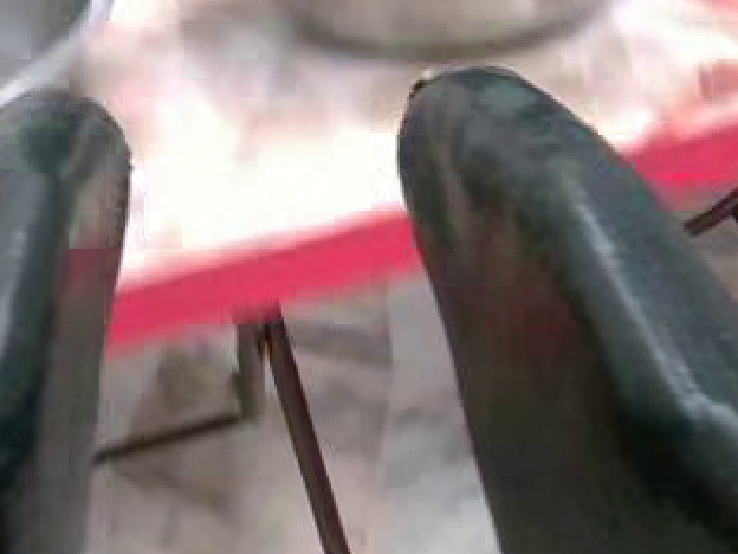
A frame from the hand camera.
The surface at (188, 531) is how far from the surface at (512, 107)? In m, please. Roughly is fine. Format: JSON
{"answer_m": 1.09}
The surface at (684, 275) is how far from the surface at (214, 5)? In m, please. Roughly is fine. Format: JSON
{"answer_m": 0.27}
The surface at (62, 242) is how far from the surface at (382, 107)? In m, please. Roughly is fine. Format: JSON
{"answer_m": 0.19}
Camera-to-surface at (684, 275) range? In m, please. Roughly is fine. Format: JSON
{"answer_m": 0.07}
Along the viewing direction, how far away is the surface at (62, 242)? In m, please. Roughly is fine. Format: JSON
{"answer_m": 0.07}
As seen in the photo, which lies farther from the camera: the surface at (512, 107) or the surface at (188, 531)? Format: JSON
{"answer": "surface at (188, 531)"}
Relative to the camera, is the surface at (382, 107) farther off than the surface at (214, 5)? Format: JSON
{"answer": false}
